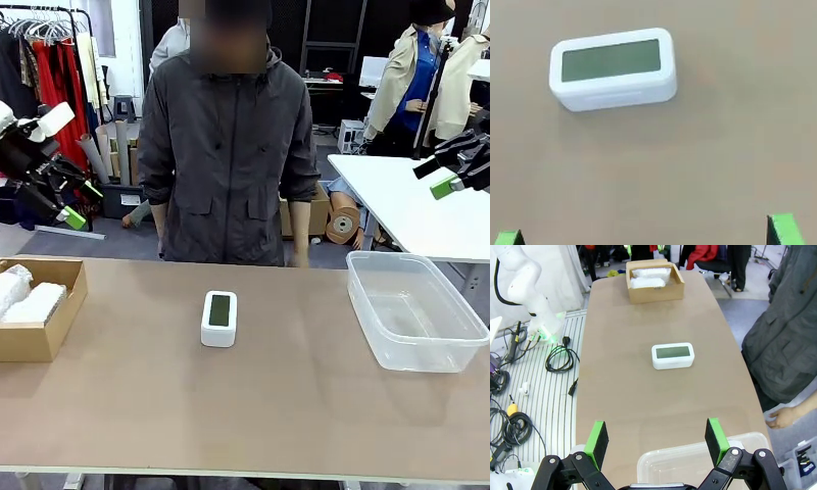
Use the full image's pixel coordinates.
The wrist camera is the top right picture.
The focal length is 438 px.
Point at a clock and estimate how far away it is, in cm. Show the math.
Position in the image: (613, 70)
Edge pixels: (549, 78), (674, 63)
Size in the image = √((674 − 549)² + (78 − 63)²) = 126 px
Real size ≈ 13.6 cm
Depth = focal length × real size ÷ size in the image = 438 × 13.6 ÷ 126 = 47.3 cm
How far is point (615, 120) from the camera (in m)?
0.488
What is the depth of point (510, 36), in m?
0.560
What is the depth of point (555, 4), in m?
0.569
